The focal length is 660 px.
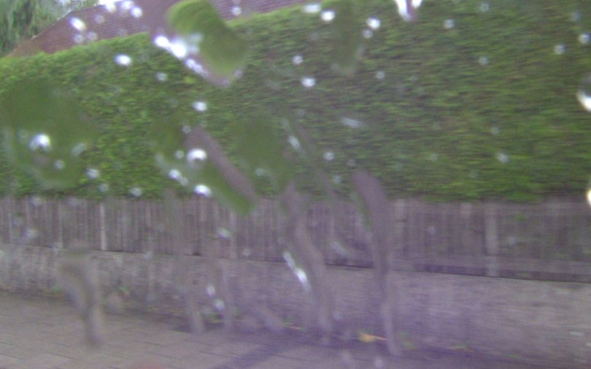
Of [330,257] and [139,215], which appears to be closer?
[330,257]

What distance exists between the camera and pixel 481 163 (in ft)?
14.9

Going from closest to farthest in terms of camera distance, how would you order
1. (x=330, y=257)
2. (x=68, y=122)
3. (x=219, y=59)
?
(x=330, y=257)
(x=219, y=59)
(x=68, y=122)

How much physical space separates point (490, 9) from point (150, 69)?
3483 mm

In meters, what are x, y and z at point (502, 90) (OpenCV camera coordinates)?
(1.43, -0.62, 4.42)

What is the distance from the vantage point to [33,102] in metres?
7.67

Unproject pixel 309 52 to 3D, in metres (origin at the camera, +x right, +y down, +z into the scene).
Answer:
(0.13, -1.05, 5.43)

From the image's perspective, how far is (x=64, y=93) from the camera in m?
7.28

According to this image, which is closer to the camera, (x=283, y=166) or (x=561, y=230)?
(x=561, y=230)

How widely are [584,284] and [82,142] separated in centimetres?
517

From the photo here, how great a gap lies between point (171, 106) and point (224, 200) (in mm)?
1068

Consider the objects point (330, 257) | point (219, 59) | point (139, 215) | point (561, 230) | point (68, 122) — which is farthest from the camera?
point (68, 122)

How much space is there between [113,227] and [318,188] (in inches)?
104

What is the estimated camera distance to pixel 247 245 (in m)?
5.95

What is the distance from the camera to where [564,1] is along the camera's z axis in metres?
4.20

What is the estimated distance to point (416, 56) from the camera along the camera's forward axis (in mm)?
4834

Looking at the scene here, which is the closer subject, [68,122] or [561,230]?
[561,230]

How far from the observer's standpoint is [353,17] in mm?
5206

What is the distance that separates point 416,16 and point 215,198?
2.45 m

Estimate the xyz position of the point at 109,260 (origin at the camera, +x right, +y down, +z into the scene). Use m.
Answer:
(-1.90, 0.75, 6.95)

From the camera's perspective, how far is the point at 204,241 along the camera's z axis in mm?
6228

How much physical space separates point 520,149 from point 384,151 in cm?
107

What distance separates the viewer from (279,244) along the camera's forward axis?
5.71 m
